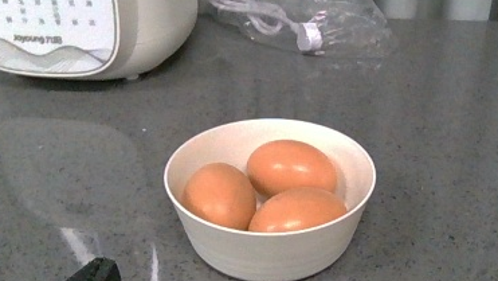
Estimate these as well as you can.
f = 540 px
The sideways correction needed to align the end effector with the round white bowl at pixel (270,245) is 1.5 centimeters left.
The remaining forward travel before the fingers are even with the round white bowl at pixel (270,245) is 12.9 centimeters.
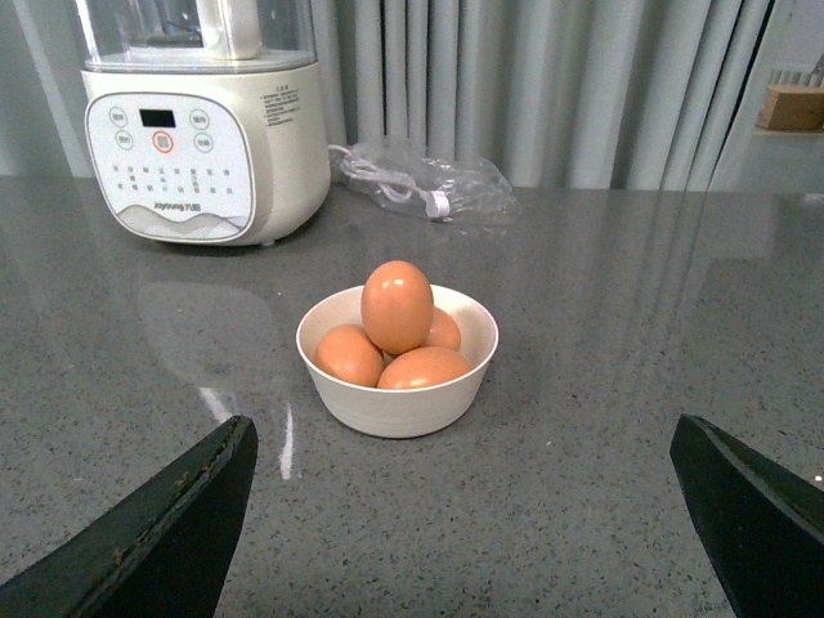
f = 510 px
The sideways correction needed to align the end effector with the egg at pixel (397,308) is 1.7 centimeters left.
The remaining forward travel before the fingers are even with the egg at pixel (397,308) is 17.5 centimeters.
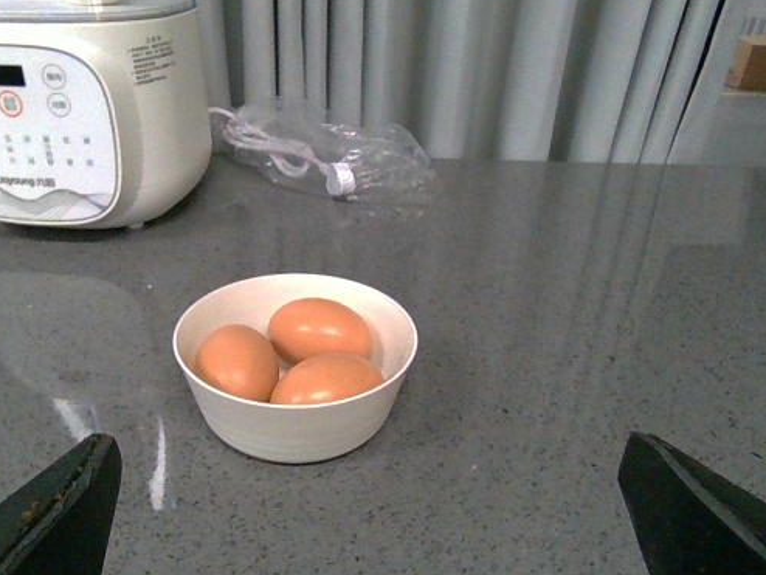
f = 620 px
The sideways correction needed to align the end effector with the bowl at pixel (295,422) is 1.4 centimeters left.
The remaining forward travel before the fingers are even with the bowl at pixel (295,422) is 12.8 centimeters.
